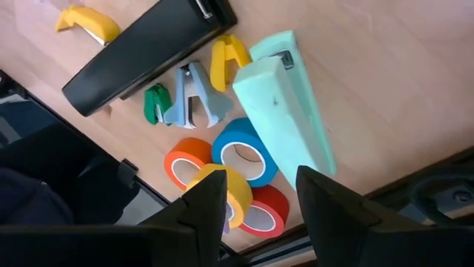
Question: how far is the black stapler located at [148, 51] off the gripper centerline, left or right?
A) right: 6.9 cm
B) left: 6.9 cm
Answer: B) left: 6.9 cm

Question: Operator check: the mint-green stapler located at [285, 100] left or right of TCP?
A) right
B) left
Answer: A) right

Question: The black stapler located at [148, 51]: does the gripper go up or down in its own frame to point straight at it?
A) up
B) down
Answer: A) up

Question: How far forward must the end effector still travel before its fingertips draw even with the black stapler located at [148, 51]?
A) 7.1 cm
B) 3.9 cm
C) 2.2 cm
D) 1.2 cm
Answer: A) 7.1 cm

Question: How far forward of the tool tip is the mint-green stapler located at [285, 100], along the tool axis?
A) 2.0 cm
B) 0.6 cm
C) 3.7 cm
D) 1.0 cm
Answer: C) 3.7 cm

